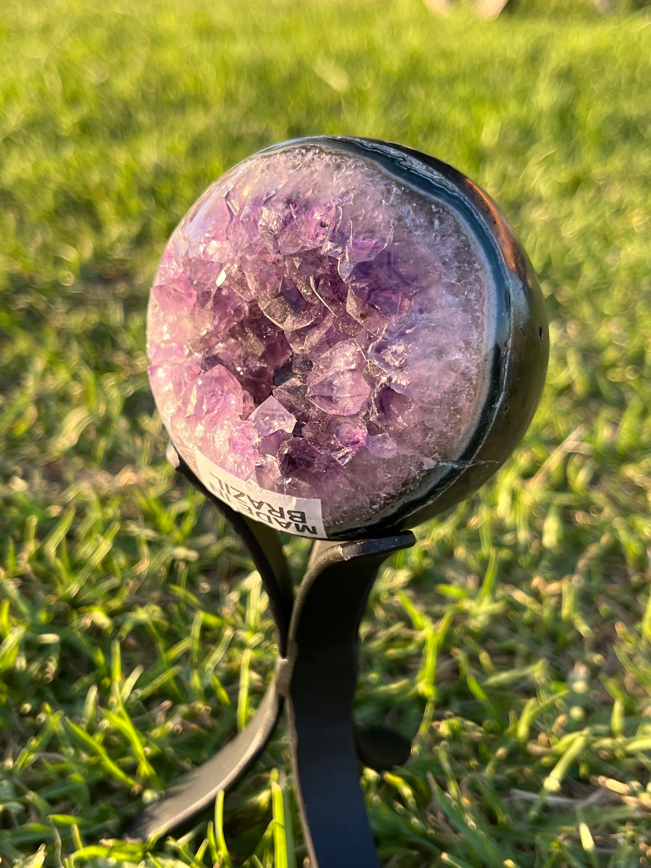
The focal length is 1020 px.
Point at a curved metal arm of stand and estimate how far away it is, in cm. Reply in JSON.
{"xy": [210, 775], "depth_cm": 27.7}
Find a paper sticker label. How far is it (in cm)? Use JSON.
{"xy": [263, 502], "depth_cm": 20.3}
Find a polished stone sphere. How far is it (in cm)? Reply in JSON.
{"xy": [325, 332], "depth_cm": 19.6}
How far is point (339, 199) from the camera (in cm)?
19.0
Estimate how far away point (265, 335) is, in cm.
20.9
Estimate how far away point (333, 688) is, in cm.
25.9
